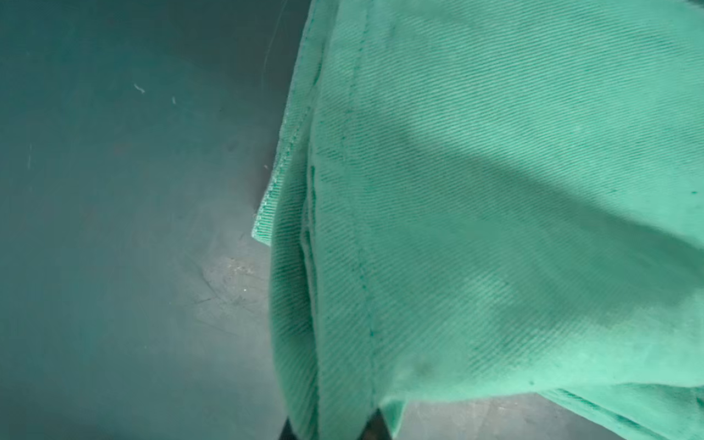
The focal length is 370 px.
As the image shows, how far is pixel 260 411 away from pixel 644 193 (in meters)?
0.243

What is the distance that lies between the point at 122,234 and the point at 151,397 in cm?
10.2

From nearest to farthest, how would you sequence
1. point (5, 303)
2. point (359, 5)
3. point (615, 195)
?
point (359, 5)
point (615, 195)
point (5, 303)

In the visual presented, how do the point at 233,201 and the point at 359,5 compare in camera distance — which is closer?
the point at 359,5

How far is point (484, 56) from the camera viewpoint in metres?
0.161

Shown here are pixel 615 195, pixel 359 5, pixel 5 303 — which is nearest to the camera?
pixel 359 5

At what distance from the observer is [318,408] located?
79 millimetres

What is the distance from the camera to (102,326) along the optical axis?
0.217 m

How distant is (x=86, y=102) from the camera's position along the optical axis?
0.601ft

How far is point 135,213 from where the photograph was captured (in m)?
0.198

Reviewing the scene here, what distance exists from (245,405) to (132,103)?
7.05 inches

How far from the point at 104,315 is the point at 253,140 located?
0.136m

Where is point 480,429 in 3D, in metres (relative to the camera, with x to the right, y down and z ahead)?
(0.083, 0.128, 0.242)

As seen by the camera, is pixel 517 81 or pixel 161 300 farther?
pixel 161 300

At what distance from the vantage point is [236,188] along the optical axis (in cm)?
19.5

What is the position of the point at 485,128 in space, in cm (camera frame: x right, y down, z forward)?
(5.9, -3.8, 16.7)

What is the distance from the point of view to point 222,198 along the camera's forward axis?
0.196m

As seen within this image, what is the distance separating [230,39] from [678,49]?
20.4 cm

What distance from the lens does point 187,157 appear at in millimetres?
190

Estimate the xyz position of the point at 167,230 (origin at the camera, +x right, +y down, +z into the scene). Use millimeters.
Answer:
(-103, 6, 201)

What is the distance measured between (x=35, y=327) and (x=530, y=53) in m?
0.303

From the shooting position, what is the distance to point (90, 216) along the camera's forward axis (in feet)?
0.651
